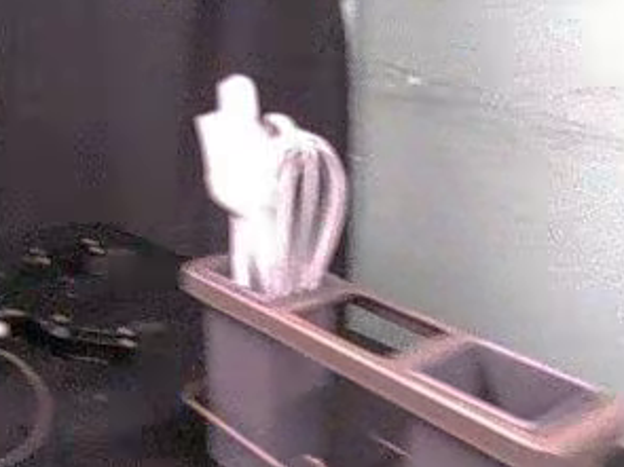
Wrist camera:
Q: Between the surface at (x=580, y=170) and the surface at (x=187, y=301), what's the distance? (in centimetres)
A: 43.4
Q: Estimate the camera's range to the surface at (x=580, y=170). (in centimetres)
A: 90.3
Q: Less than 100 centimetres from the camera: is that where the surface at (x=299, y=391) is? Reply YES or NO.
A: YES.
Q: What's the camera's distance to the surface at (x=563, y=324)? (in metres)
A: 0.958
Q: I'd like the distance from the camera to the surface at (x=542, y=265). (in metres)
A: 0.960
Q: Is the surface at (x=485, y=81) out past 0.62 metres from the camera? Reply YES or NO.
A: YES.
